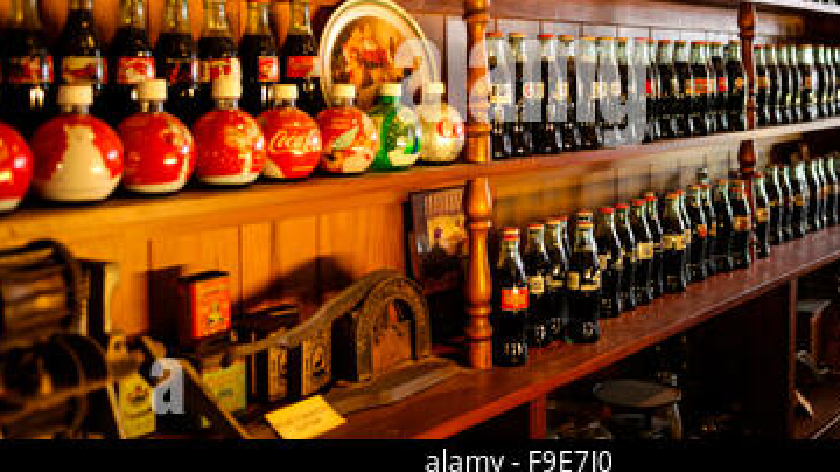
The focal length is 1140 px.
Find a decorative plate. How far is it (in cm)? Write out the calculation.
Pixel: (376, 50)
Opposite edges: (323, 33), (439, 73)
Apparent span = √((439 − 323)² + (73 − 33)²) = 123 px
Actual span ≈ 20.0 cm
Distance from the camera = focal length × actual span ÷ apparent span = 1140 × 20.0 ÷ 123 = 185.4 cm
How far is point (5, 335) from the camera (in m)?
1.298
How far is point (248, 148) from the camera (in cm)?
149.7
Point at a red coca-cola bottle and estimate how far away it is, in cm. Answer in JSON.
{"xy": [129, 57], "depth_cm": 149.0}
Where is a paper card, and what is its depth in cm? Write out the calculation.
Pixel: (304, 419)
Opposite edges: (269, 421), (341, 417)
Apparent span = √((341 − 269)² + (421 − 417)²) = 72 px
Actual span ≈ 10.2 cm
Distance from the camera = focal length × actual span ÷ apparent span = 1140 × 10.2 ÷ 72 = 161.5 cm
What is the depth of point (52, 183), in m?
1.343
